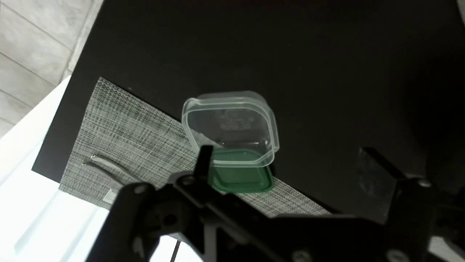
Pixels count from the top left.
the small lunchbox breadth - 4 inches
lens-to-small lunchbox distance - 11 inches
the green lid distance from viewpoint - 14 inches
